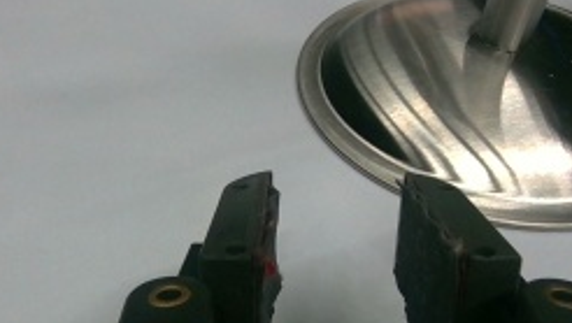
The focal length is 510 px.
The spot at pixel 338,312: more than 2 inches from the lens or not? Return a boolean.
true
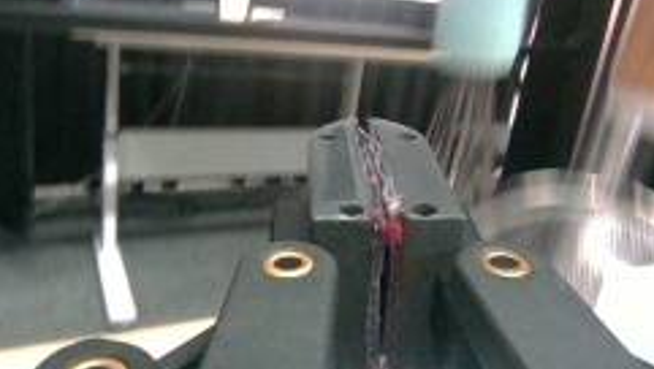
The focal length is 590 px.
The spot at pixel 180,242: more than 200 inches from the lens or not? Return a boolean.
false
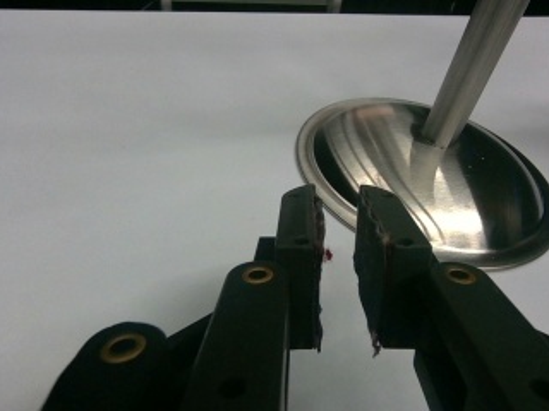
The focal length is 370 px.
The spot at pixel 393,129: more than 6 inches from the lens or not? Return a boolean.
true
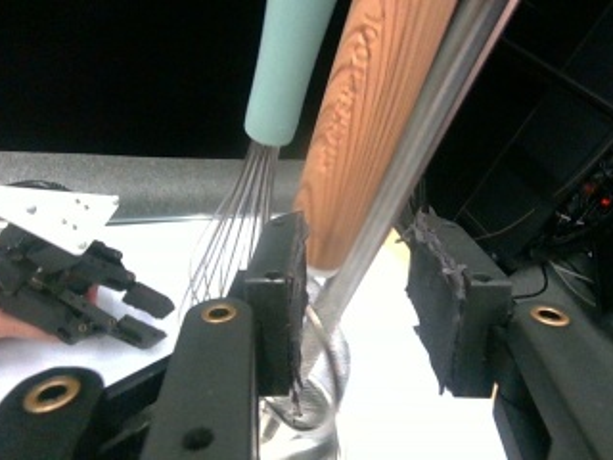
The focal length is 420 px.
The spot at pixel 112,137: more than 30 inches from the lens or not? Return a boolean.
true
